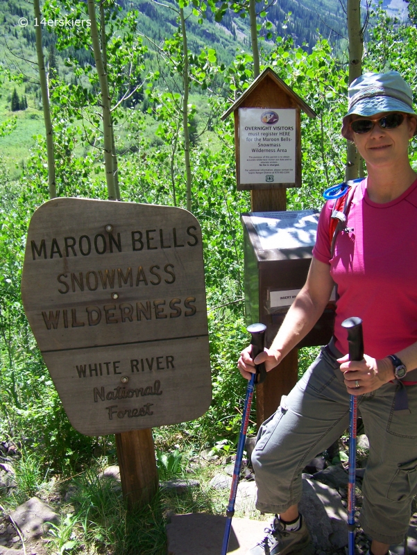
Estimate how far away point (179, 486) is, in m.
2.846
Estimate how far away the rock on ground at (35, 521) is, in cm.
269.1
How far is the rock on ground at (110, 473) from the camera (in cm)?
314.5
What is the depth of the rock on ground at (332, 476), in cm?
305.1
